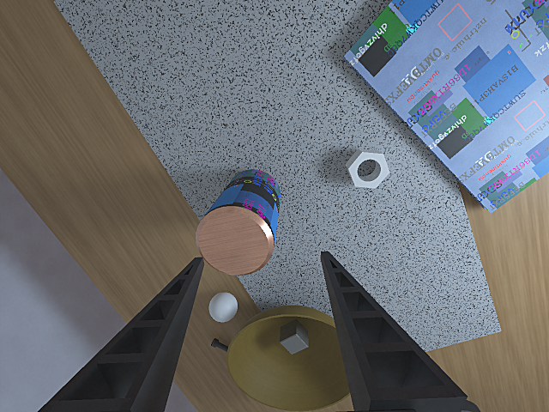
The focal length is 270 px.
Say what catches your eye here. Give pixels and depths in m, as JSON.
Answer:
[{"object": "book", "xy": [467, 86], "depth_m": 0.264}, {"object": "bowl", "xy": [283, 371], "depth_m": 0.427}, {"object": "cube", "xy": [293, 336], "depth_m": 0.376}, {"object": "nut", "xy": [377, 172], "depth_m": 0.303}, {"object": "bolt", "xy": [219, 345], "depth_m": 0.430}, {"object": "can", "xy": [241, 224], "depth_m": 0.216}]

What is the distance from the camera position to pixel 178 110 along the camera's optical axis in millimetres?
304

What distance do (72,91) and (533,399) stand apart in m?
0.790

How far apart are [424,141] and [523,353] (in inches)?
14.68

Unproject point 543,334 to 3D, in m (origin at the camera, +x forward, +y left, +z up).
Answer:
(0.386, -0.381, -0.182)

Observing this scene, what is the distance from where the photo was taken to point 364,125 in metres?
0.296

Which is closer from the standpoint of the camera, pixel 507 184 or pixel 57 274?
pixel 507 184

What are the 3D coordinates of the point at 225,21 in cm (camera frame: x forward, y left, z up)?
(26.9, 4.9, 18.2)

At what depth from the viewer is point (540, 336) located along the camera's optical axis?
38.9 cm

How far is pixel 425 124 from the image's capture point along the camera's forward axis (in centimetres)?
28.0

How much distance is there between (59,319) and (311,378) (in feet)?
1.687

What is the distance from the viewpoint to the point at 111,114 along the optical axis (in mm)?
313

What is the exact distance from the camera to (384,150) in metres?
0.305

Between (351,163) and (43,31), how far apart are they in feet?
1.160

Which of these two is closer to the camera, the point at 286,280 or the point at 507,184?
the point at 507,184

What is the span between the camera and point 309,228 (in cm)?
34.8

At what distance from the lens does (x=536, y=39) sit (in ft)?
0.807

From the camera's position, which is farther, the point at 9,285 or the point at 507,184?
the point at 9,285
